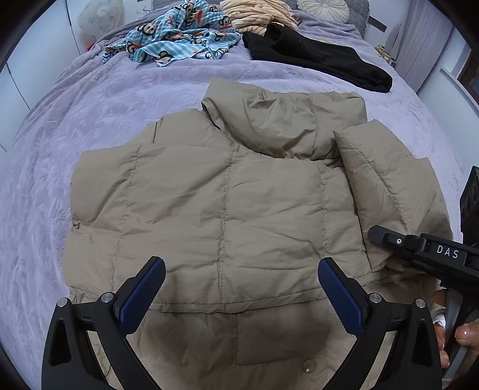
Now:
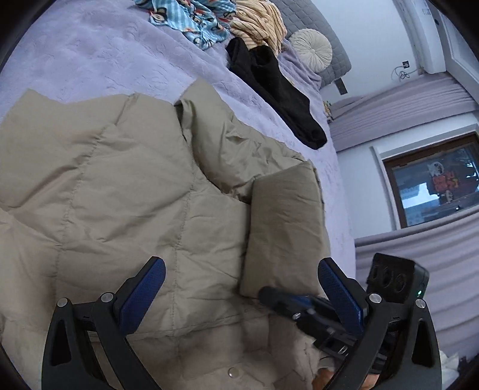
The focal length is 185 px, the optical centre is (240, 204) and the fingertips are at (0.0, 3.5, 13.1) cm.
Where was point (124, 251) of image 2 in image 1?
[169, 228]
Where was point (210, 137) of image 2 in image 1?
[234, 114]
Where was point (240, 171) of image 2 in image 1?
[281, 130]
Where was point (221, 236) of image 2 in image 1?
[274, 197]
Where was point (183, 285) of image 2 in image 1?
[231, 254]
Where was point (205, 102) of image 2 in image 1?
[220, 91]
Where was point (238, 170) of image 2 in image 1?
[278, 130]
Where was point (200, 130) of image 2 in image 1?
[225, 114]
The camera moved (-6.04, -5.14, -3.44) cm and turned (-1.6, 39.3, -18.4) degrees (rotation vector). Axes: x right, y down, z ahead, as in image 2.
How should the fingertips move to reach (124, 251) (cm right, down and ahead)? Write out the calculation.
In image 1: (169, 228)
Lens distortion: large, but it has little effect on this depth
Corrected for the turn = (169, 228) rotated by (1.6, -39.3, 18.4) degrees = (-90, 163)
Shift in x = -90 − 124 = -214 px
Pixels from centre = -90 − 240 = -330 px
Depth = (focal length × move right − pixels from centre × move ahead) / shift = (185 × (-6.04) − (-330) × (-3.44)) / (-214) = (-1117.4 − 1135.2) / (-214) = -2252.6 / (-214) = 10.5 cm
Right of the camera ≈ -7.9 cm
Down from the camera ≈ 3.2 cm
Offset = (right, down, depth) − fingertips = (-7.9, 3.2, 10.5) − (0.0, 3.5, 13.1) = (-7.9, -0.3, -2.6) cm
Would closing now pinch that exact spot? no
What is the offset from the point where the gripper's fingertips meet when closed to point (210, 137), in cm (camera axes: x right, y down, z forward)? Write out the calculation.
In image 1: (234, 114)
Lens distortion: small
Corrected for the turn = (234, 114) rotated by (1.6, -39.3, 18.4) degrees = (125, 64)
Shift in x = 125 − 210 = -85 px
Pixels from centre = 125 − 240 = -115 px
Depth = (focal length × move right − pixels from centre × move ahead) / shift = (185 × (-6.04) − (-115) × (-3.44)) / (-85) = (-1117.4 − 395.6) / (-85) = -1513 / (-85) = 17.8 cm
Right of the camera ≈ -3.1 cm
Down from the camera ≈ -6.9 cm
Offset = (right, down, depth) − fingertips = (-3.1, -6.9, 17.8) − (0.0, 3.5, 13.1) = (-3.1, -10.4, 4.7) cm
Would closing now pinch that exact spot? no
